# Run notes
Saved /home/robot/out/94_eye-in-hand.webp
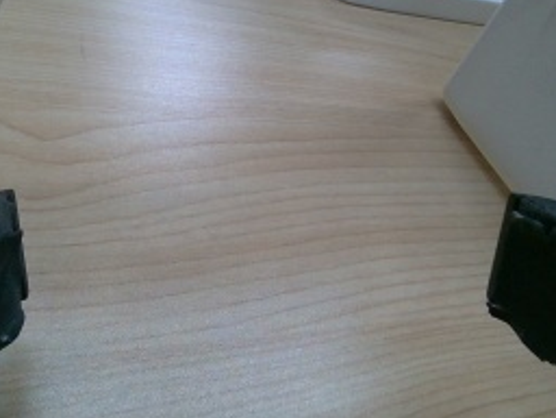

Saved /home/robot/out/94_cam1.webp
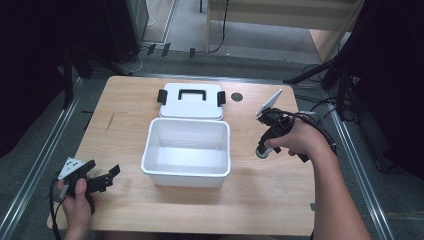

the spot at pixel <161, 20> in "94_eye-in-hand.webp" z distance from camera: 8.2 inches
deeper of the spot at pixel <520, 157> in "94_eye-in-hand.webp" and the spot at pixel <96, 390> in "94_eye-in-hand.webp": the spot at pixel <520, 157> in "94_eye-in-hand.webp"
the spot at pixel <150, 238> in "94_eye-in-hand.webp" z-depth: 5.1 inches
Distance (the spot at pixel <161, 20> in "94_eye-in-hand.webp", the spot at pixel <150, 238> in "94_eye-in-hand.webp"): 4.8 inches
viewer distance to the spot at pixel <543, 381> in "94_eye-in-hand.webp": 6.0 inches
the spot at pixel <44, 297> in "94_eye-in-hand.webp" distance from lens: 4.2 inches
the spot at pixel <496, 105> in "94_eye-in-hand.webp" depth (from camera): 8.5 inches
